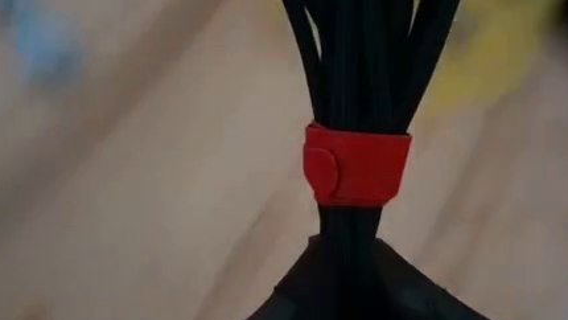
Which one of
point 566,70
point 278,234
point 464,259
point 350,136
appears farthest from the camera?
point 566,70

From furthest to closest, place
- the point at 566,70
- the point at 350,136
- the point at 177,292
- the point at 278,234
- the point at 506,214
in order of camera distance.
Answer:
the point at 566,70 → the point at 506,214 → the point at 278,234 → the point at 177,292 → the point at 350,136

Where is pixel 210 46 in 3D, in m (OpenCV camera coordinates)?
(-0.054, -0.083, 0.328)

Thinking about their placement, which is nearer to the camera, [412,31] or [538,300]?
[412,31]

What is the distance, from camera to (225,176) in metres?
0.307

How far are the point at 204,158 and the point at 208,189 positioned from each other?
0.023 metres

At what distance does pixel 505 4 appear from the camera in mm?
468

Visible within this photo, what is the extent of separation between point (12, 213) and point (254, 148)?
15.6 centimetres

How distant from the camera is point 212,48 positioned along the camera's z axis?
328 millimetres

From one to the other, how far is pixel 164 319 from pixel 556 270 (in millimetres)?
377

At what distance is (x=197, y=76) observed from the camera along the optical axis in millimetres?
319

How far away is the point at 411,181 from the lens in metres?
0.365

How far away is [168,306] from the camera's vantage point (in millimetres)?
273

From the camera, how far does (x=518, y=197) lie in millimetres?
410

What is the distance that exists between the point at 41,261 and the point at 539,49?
521 mm

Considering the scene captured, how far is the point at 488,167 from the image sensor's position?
1.325ft

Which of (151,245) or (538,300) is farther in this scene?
(538,300)

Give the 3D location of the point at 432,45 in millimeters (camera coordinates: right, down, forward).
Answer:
(30, -23, 87)

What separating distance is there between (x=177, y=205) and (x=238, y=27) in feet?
0.482

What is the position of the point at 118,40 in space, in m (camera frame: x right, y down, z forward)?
(-0.112, -0.081, 0.305)

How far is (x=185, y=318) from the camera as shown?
0.275m

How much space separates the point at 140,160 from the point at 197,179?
3.9 centimetres

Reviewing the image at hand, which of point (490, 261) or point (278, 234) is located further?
point (490, 261)
